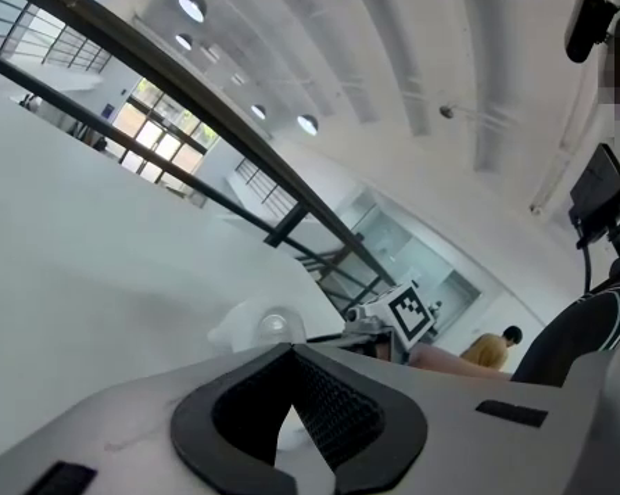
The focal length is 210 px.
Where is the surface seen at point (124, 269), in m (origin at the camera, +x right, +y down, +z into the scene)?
(-0.243, 0.031, 0.214)

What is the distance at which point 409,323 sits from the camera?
0.801ft

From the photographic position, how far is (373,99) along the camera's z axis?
416.8 centimetres

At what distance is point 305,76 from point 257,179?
3.439 meters

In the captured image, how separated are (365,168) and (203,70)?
18.975ft

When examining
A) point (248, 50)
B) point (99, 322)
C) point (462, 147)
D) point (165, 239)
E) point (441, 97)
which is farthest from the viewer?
point (248, 50)

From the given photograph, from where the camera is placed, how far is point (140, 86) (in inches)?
169.89

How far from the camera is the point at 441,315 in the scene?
4.984m

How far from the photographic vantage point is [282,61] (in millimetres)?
4459

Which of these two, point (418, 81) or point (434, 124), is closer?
point (418, 81)

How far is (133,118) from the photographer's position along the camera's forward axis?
15.199 ft

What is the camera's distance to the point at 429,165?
4.127 metres

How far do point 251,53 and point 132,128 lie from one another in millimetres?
4400

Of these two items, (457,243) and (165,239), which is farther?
(457,243)

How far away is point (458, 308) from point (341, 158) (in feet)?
16.260

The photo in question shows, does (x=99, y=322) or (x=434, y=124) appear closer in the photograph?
(x=99, y=322)

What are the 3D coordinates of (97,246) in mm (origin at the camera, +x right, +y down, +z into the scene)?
(-278, 0, 198)

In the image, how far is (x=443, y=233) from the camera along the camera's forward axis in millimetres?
3718

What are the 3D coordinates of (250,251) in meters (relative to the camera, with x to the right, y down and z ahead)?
(-0.185, 0.013, 0.636)

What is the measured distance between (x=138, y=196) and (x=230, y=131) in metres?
0.336

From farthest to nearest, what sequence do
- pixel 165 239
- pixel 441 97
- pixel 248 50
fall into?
pixel 248 50
pixel 441 97
pixel 165 239

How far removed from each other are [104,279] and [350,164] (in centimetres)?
561.0

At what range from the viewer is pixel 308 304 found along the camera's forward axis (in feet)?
2.183
